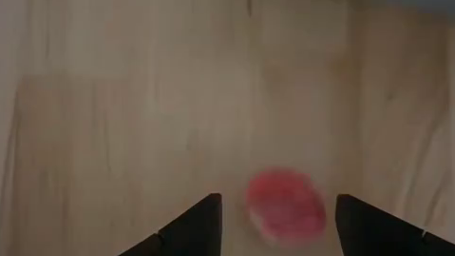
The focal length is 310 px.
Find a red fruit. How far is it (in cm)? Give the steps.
Pixel: (284, 203)
Opposite edges: (267, 171), (303, 243)
Size in pixels = sqrt((303 - 267)^2 + (243 - 171)^2) = 80 px
Physical size ≈ 3.5 cm
Depth = focal length * physical size / size in pixels = 310 * 3.5 / 80 = 13.6 cm
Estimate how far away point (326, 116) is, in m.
0.14
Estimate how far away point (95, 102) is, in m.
0.12
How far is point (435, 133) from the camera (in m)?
0.15
